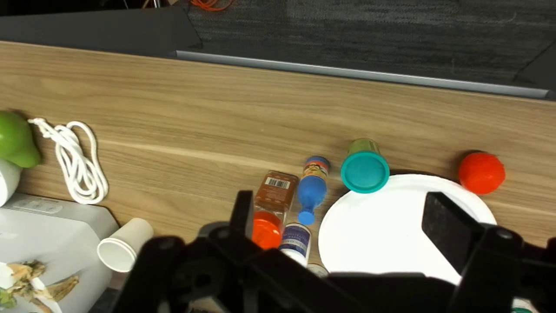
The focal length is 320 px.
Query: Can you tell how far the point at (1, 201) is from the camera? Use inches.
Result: approx. 19.4 in
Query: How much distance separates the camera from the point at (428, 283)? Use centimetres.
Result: approx. 9.3 cm
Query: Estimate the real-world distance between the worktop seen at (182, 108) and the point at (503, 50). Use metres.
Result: approx. 1.362 m
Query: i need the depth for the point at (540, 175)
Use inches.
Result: approx. 14.1 in
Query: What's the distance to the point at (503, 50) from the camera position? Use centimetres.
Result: approx. 125.7 cm
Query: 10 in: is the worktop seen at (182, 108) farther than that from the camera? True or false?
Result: true
